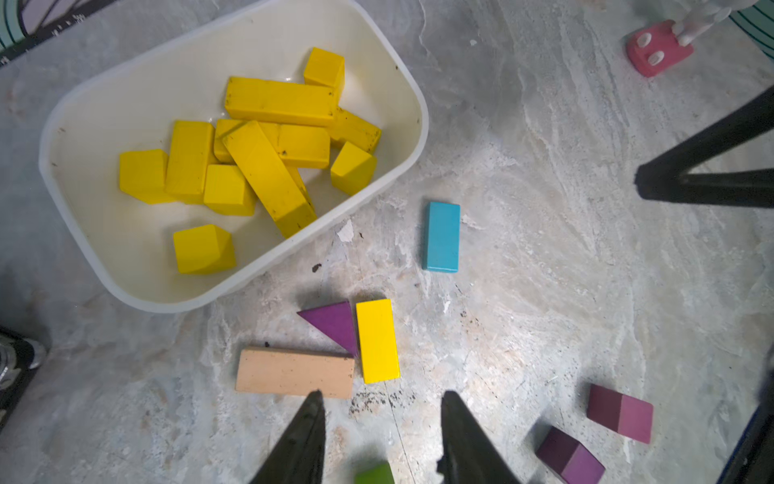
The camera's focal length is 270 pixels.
In this picture, the white bin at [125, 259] is left of the gripper or right?
A. left
B. right
=> A. left
Sideways, where's the tan bar compared to the fingertips?
A. 6.8 centimeters to the left
B. 6.8 centimeters to the right
=> A. 6.8 centimeters to the left
Left or right: which way must the jaws travel to line up with the purple triangle?
A. right
B. left
=> B. left
